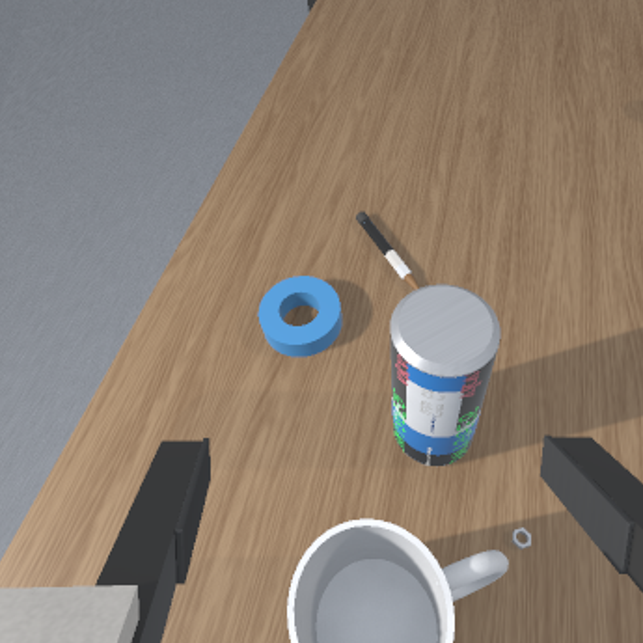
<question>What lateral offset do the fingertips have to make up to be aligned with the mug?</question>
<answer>right 3.0 centimetres</answer>
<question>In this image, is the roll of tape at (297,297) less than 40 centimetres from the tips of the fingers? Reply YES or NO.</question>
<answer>YES</answer>
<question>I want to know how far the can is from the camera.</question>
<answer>24.7 centimetres</answer>
